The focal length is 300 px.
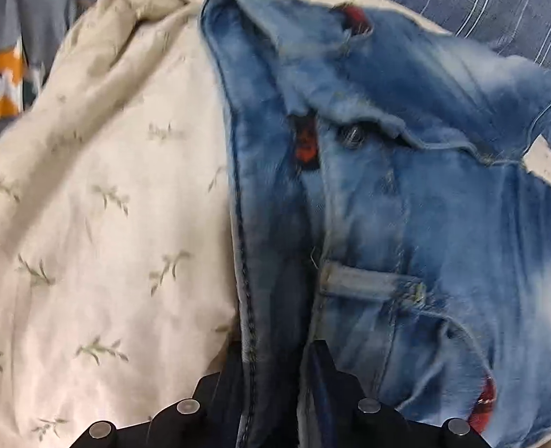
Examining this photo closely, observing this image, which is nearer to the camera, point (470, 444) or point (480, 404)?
point (470, 444)

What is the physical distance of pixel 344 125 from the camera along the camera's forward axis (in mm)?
126

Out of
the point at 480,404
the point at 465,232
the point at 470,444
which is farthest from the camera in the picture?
the point at 465,232

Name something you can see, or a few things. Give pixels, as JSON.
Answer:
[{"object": "cream leaf-print cloth", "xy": [78, 234]}, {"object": "orange star", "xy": [7, 85]}]

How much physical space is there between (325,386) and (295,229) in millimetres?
54

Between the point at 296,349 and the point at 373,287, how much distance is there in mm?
35

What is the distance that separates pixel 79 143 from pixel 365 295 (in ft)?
0.469

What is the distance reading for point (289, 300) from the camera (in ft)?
0.319

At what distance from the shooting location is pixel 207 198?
10.5 centimetres

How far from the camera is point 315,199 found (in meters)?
0.110

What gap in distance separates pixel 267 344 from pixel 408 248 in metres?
0.064

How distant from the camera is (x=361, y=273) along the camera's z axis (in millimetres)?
100

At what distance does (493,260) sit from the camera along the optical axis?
0.116 meters

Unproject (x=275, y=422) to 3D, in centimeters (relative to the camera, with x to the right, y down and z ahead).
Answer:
(0.0, 6.6, 8.4)

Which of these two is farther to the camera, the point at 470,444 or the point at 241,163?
the point at 241,163

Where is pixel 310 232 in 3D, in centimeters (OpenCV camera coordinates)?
(1.2, 0.3, 10.6)

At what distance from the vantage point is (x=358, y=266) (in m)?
0.102

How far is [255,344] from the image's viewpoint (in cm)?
8.9
